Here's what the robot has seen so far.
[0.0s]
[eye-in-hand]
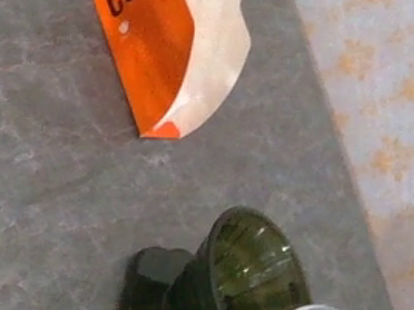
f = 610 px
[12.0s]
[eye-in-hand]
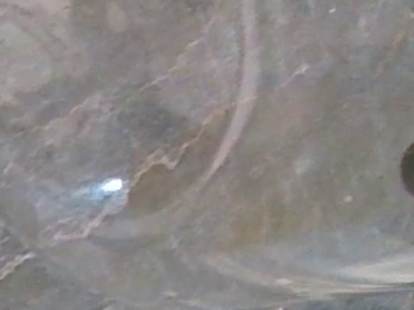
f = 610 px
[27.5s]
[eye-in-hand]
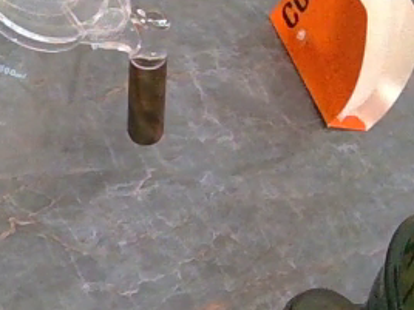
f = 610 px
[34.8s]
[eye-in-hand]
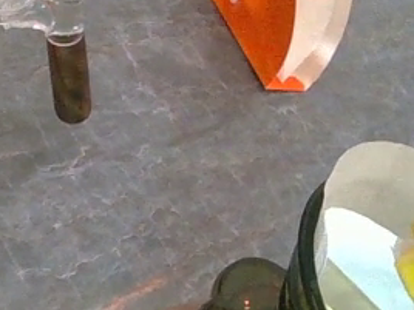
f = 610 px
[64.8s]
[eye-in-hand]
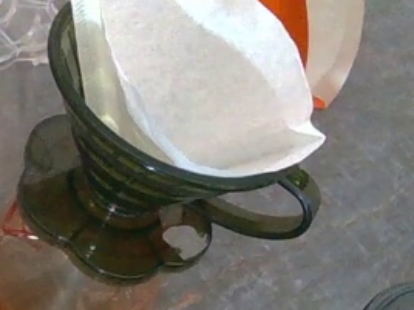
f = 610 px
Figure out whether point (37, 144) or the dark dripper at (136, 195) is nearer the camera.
the dark dripper at (136, 195)
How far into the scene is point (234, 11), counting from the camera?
25.9 cm
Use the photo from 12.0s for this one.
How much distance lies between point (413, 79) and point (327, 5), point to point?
6.6 cm
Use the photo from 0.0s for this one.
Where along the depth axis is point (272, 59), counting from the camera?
72.4 cm
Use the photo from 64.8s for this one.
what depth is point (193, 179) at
19.6 cm
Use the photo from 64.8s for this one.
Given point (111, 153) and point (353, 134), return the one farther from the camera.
point (353, 134)
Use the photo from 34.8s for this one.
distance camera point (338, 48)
64.3 cm
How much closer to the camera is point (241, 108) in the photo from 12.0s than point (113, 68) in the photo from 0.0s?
31.5 cm
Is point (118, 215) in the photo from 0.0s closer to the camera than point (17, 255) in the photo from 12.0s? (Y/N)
N
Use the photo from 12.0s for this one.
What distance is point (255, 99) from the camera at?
17.2 cm
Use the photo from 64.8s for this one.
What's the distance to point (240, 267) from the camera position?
41.1 cm
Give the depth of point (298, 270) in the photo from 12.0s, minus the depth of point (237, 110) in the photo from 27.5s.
-29.7 cm
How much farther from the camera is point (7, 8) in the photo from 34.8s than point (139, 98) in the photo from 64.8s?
6.4 cm
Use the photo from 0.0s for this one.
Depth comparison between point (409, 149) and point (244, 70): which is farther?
point (409, 149)
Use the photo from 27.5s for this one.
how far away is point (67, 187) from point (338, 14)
27.9 cm
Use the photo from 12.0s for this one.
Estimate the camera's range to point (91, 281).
12.8 cm
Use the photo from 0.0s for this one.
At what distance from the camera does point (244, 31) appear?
46.5 cm
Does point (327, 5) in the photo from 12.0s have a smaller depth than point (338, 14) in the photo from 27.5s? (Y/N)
Y
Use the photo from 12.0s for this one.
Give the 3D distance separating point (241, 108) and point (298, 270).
5.6 cm
